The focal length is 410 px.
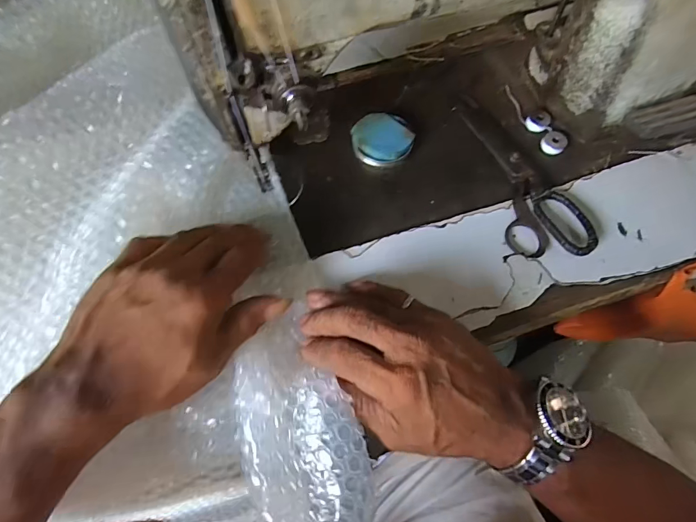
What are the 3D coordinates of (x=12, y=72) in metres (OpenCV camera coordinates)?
(-0.291, -0.164, 0.355)

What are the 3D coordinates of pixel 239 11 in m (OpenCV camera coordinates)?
(-0.051, -0.118, 0.193)

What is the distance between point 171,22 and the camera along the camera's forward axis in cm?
18.9

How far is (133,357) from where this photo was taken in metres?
0.232

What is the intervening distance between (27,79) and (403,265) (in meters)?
0.372

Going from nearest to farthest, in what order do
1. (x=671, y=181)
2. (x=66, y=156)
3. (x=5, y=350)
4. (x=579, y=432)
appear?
(x=579, y=432) < (x=5, y=350) < (x=66, y=156) < (x=671, y=181)

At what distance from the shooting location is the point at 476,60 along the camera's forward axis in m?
0.426

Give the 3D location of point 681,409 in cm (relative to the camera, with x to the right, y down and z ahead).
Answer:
(63.5, 28.3, 77.0)

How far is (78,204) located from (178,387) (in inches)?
7.34

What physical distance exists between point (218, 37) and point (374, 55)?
0.267m

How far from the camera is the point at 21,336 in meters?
0.285

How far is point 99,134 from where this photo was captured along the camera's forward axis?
0.334 metres

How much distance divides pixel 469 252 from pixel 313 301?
0.136 meters

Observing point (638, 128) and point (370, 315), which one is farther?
point (638, 128)

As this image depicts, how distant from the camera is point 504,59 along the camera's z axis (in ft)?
1.400

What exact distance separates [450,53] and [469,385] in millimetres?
349

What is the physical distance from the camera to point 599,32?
305 millimetres

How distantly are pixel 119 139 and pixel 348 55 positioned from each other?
233 millimetres

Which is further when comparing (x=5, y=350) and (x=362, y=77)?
(x=362, y=77)

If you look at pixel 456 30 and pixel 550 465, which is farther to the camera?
pixel 456 30

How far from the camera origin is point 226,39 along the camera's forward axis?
0.674ft

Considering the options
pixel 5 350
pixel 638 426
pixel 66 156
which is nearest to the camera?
pixel 5 350

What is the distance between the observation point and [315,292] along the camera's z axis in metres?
0.308
